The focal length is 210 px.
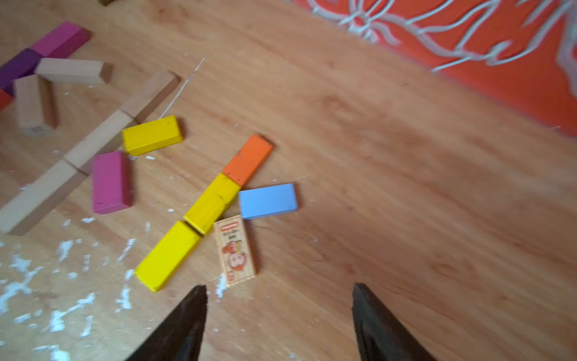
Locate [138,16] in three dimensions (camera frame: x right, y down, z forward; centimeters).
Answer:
(-24.5, -25.0, 32.6)

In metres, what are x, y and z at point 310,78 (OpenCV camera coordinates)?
(0.033, -0.148, 0.325)

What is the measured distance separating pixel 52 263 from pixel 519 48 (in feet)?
2.11

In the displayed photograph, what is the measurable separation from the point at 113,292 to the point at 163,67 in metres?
0.28

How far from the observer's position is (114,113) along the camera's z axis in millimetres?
247

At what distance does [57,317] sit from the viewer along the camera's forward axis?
182 mm

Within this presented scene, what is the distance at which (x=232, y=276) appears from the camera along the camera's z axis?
0.21 m

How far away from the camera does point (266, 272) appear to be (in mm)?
221

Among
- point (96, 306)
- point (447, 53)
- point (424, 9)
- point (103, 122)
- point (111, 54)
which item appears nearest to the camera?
point (96, 306)

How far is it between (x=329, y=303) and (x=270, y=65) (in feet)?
1.03

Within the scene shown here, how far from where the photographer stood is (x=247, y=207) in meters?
0.23

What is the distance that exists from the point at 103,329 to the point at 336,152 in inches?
11.87

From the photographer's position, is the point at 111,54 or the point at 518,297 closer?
the point at 518,297

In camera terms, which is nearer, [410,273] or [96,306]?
[96,306]

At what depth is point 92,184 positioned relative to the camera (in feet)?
0.74

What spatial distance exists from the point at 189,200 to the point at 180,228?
0.04 metres

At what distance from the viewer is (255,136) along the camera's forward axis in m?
0.26

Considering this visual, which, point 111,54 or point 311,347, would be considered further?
point 111,54

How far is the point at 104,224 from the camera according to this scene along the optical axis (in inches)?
8.44

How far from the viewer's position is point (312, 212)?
9.85 inches

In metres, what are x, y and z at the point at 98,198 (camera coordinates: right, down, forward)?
(-0.198, 0.017, 0.209)

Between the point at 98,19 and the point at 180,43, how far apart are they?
13.7 centimetres

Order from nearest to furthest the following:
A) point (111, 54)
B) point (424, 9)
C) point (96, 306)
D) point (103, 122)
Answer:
point (96, 306), point (103, 122), point (111, 54), point (424, 9)
